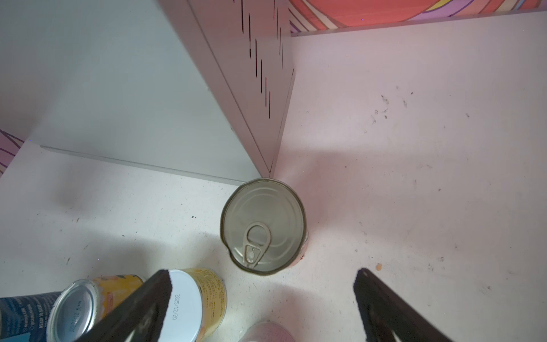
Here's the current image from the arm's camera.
For the jaws to reach the tall can near <270, 330>, they need to travel 0.4 in to the right, 5.5 in down and 1.8 in forward.
Laterally, the small can near <263, 219> lies away from the gripper tips by 0.1 in to the right.
To be level with the small can near <263, 219>, the gripper must still advance 2.7 in.
